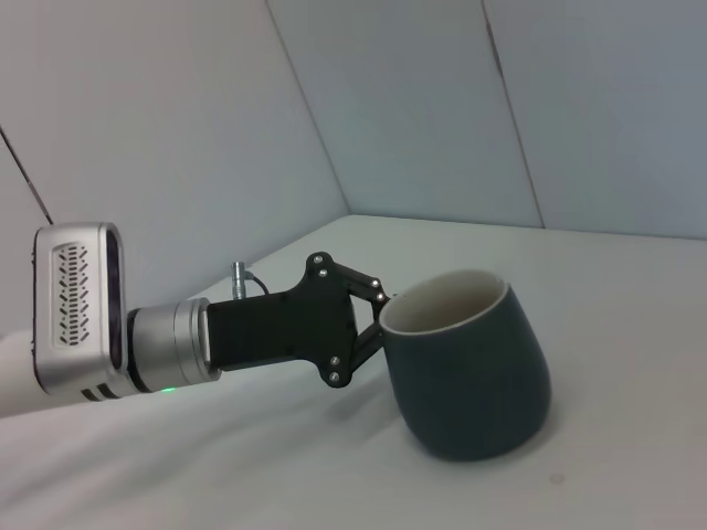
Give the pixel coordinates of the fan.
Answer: No fan in view, so I can't say.
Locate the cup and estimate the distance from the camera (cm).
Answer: (475, 369), 37.4 centimetres
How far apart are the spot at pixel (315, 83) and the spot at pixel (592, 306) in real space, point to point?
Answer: Measured in 3D, the distance from the spot at pixel (315, 83) to the spot at pixel (592, 306) is 51.0 centimetres.
